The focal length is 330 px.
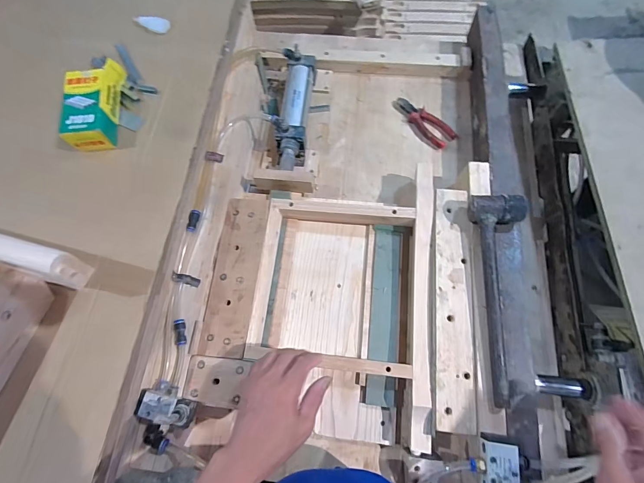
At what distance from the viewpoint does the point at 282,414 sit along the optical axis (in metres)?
0.377

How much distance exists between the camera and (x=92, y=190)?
0.521 metres

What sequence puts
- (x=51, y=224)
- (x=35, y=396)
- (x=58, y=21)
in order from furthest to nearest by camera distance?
(x=58, y=21), (x=51, y=224), (x=35, y=396)

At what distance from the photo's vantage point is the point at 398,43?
32.55 inches

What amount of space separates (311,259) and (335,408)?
265mm

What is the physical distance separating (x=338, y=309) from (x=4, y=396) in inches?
19.18

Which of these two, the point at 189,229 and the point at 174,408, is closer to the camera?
the point at 174,408

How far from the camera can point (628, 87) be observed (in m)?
0.604

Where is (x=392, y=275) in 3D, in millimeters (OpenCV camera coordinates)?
(130, 63, 610)

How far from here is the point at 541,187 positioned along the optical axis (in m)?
0.691

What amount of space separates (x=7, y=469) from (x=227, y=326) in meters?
0.305

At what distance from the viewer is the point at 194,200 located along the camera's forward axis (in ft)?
1.979

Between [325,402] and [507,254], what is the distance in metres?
0.398

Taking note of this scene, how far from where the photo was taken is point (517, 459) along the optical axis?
0.435m

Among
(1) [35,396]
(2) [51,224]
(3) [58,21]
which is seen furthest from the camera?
(3) [58,21]

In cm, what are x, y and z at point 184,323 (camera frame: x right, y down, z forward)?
(-22.1, 13.3, 52.7)

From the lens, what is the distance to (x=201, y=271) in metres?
0.566

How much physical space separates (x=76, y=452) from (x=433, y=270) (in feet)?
1.825

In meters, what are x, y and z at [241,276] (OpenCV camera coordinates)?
(-0.141, 0.062, 0.578)

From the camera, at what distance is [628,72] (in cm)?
61.0

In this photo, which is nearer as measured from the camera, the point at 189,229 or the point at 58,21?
the point at 189,229

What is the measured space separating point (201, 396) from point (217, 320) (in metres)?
0.116

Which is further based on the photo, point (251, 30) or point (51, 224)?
point (251, 30)
